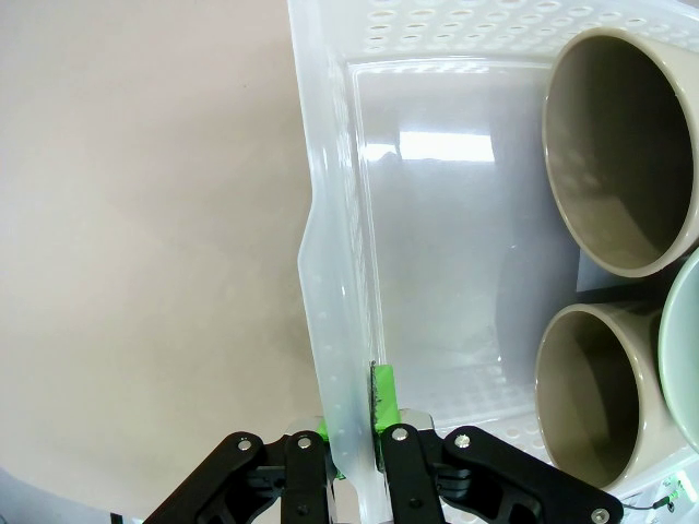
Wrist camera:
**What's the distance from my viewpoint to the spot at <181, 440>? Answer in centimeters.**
approx. 23.5 centimeters

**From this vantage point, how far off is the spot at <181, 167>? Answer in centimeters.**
approx. 17.8 centimeters

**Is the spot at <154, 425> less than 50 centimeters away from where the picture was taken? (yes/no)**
yes

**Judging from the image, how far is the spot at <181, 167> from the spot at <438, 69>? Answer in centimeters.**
approx. 13.0 centimeters

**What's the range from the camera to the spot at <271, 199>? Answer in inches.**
approx. 7.2 inches

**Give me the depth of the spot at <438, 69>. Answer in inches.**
approx. 6.3 inches

